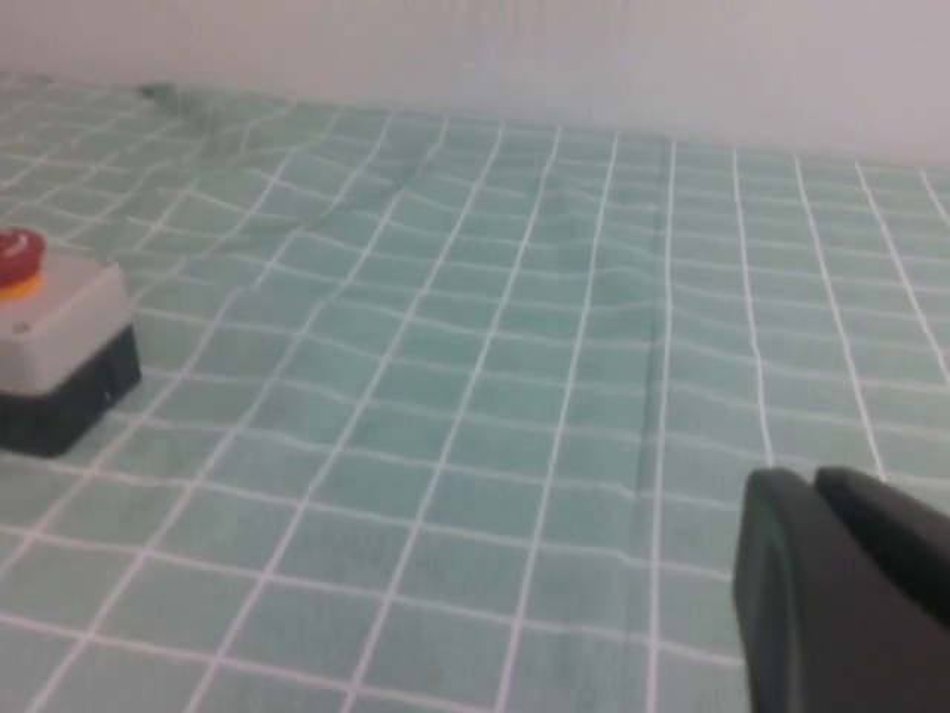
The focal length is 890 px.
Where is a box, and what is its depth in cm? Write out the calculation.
Location: (60, 334)
Opposite edges: (70, 253), (70, 444)
Size in pixels = 444 - 253 = 191 px
Actual size ≈ 8.8 cm
Distance = focal length * actual size / size in pixels = 890 * 8.8 / 191 = 41.0 cm
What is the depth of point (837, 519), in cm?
9.0
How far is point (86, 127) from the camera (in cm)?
75.0
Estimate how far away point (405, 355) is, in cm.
47.2
